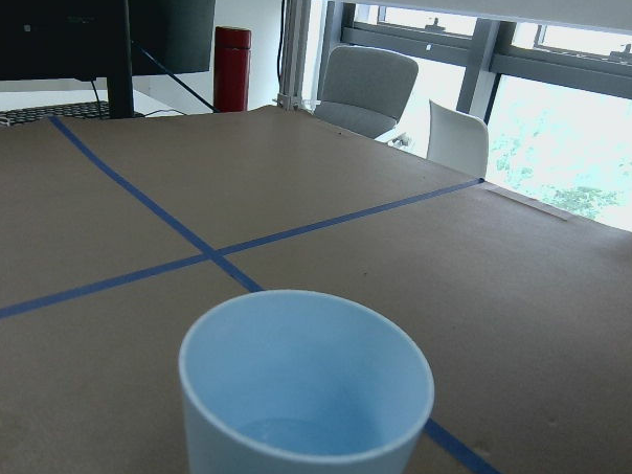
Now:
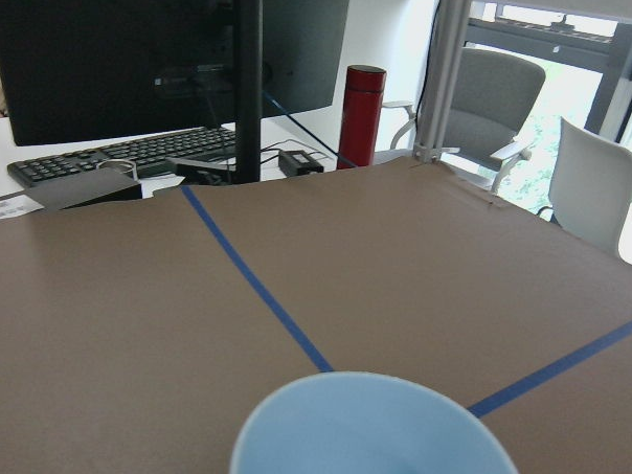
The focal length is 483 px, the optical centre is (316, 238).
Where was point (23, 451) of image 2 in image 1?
out of view
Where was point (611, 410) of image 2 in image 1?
[334, 233]
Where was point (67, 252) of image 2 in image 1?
out of view
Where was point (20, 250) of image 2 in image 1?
out of view
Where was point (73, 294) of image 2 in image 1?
out of view
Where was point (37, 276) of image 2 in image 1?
out of view
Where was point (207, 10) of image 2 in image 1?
out of view
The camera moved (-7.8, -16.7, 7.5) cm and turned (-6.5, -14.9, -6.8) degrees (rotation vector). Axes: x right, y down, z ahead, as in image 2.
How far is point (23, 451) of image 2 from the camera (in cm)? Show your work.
Match in image 1: out of view, so can't triangulate
Estimated depth ≈ 27.8 cm
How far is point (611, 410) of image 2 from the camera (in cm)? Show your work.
Match in image 1: (334, 233)
Lens distortion: small
Corrected for the turn = (334, 233) rotated by (6.5, 14.9, 6.8) degrees = (468, 186)
Shift in y = 186 - 410 = -224 px
Pixels from centre = 186 - 238 = -52 px
Depth = (focal length · move down - pixels from centre · move ahead) / shift = (483 · (-16.7) - (-52) · 7.5) / (-224) = (-8066.1 - (-390)) / (-224) = -7676.1 / (-224) = 34.3 cm
